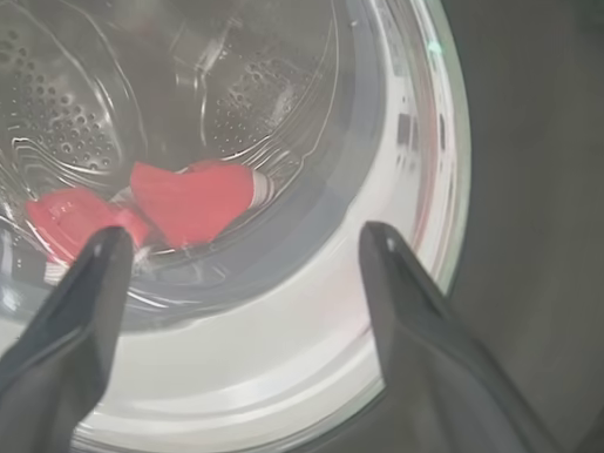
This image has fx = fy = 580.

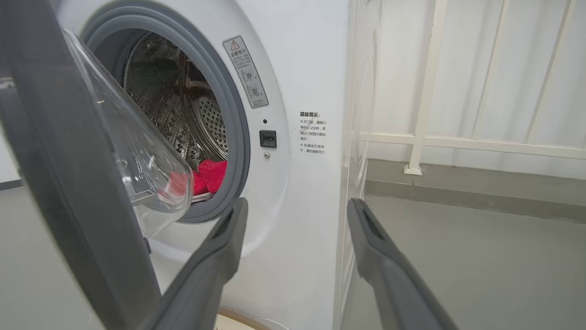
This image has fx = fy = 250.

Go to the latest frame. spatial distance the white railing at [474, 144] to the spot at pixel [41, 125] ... 117 cm
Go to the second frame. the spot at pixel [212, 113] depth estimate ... 71 cm
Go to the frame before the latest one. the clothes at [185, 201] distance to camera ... 40 cm
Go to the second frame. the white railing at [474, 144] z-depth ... 96 cm
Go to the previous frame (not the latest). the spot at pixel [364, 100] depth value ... 33 cm
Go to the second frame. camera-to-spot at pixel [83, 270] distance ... 14 cm
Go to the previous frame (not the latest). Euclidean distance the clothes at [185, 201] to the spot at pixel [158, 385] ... 13 cm
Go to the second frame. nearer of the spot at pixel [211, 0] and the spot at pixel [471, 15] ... the spot at pixel [211, 0]
